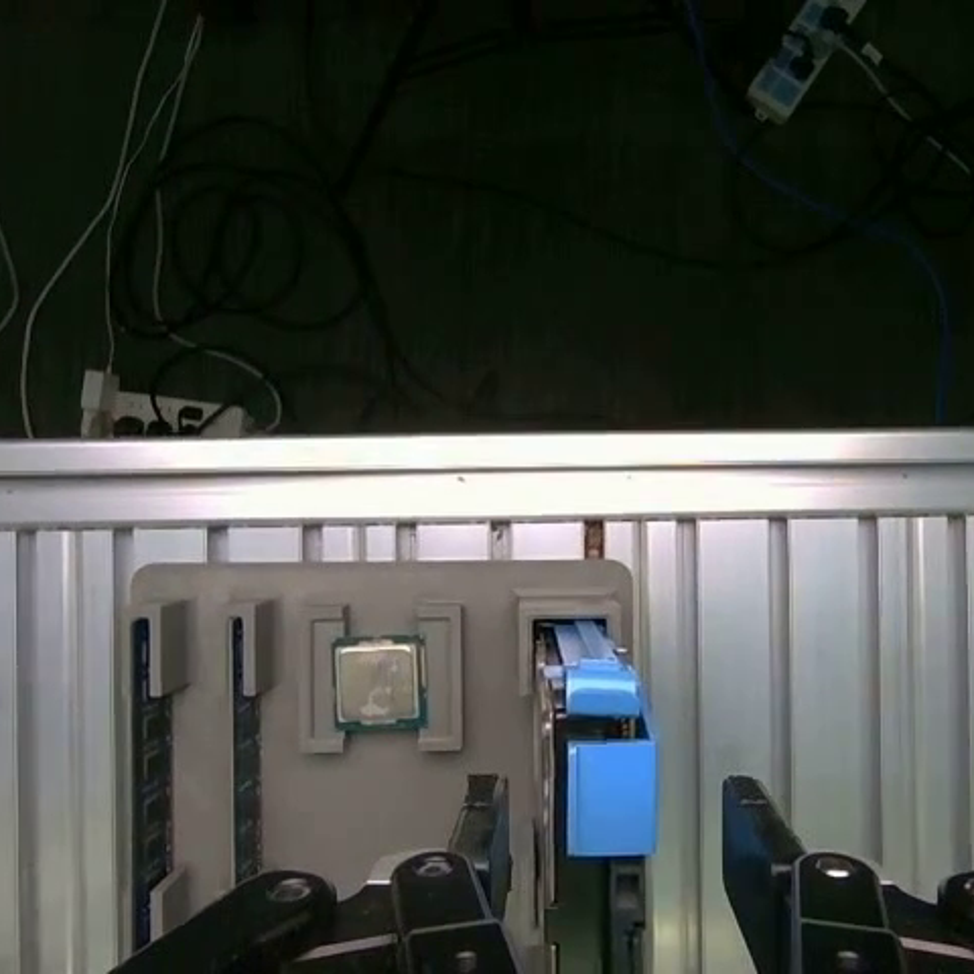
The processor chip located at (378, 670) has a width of 3.5 centimeters.
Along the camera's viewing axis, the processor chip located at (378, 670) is 31.9 centimeters out.
